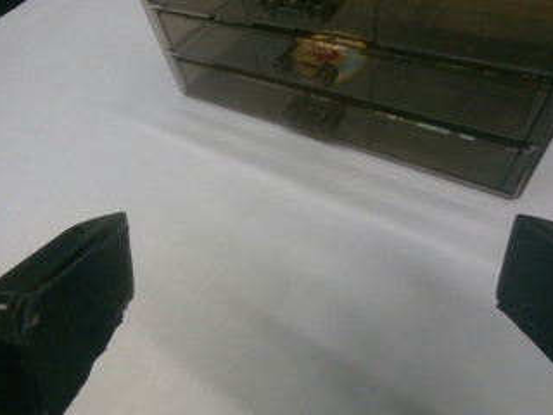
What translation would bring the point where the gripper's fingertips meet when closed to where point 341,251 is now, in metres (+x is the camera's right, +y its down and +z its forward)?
(0.024, 0.014, 0.079)

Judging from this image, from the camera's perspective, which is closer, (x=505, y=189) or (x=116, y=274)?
(x=116, y=274)

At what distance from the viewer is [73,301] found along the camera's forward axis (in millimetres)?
65

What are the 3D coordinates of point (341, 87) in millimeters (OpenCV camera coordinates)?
(34, -63, 198)

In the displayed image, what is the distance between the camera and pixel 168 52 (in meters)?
0.258

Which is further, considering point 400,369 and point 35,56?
point 35,56

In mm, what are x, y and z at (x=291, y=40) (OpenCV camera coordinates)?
(8, -86, 193)

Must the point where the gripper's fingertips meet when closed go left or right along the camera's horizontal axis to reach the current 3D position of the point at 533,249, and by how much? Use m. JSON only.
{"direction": "right", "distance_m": 0.045}

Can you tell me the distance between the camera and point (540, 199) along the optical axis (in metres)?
0.189

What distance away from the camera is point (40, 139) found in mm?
286

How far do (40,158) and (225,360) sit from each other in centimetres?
21.1

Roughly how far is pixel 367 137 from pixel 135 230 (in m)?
0.145

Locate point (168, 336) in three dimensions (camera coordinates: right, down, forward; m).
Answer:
(-0.052, 0.062, 0.180)

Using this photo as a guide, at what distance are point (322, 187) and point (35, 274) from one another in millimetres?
170

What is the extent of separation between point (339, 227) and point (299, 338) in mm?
61

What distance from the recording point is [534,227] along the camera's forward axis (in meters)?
0.077

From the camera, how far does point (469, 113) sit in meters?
0.168

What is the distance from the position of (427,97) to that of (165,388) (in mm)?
179

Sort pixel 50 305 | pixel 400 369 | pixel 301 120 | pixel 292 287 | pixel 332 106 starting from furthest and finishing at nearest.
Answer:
pixel 301 120, pixel 332 106, pixel 292 287, pixel 400 369, pixel 50 305

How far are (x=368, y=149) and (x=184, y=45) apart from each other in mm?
137

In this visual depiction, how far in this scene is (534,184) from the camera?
7.67 inches

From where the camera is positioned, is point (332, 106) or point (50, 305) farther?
point (332, 106)

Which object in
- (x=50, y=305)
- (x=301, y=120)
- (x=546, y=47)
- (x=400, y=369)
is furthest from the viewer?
(x=301, y=120)

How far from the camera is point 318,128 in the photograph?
230mm

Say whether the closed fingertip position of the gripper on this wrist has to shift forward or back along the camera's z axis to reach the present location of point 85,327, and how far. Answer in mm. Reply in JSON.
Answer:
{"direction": "back", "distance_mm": 44}

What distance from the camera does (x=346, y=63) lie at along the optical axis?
0.185 metres

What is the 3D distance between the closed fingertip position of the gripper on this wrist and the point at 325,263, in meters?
0.081
